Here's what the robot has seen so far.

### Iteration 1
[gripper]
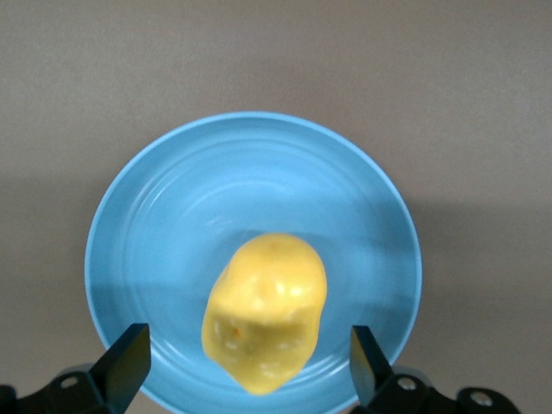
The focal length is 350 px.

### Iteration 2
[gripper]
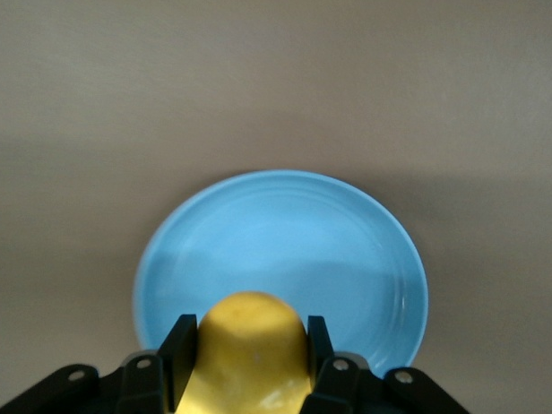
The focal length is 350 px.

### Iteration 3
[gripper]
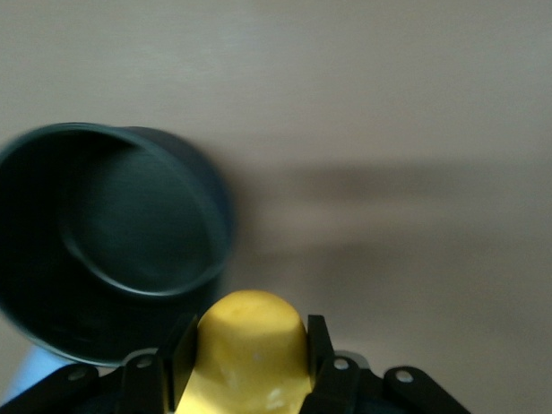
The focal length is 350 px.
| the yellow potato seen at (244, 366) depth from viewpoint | 14 centimeters |
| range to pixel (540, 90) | 26 centimeters |
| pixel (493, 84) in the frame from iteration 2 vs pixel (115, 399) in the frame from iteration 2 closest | Pixel (115, 399) in the frame from iteration 2 |
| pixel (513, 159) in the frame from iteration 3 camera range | 28 centimeters |
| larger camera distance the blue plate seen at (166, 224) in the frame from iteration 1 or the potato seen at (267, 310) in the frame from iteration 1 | The blue plate |
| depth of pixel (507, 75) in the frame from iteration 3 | 26 centimeters |
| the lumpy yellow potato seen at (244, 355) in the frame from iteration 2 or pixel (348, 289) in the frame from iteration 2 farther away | Pixel (348, 289) in the frame from iteration 2 |
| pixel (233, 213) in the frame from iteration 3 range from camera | 30 centimeters |
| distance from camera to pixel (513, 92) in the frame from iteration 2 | 23 centimeters |
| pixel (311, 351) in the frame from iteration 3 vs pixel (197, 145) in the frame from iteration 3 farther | Pixel (197, 145) in the frame from iteration 3 |
